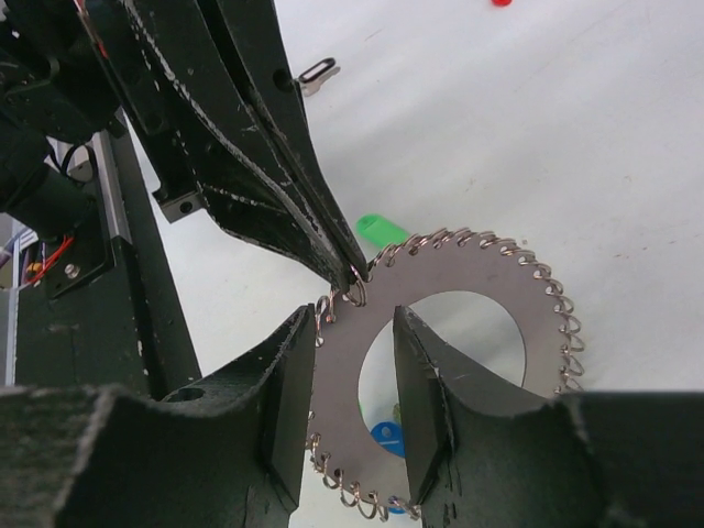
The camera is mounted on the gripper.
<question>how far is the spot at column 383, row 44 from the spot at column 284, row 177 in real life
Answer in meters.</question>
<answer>0.393</answer>
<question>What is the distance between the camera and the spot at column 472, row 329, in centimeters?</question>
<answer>27.2</answer>
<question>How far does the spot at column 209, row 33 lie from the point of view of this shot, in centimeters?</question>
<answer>14.7</answer>
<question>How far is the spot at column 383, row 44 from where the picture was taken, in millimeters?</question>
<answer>478</answer>
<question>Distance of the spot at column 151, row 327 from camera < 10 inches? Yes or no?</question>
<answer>no</answer>
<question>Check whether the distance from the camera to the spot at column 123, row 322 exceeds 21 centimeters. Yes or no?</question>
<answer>yes</answer>
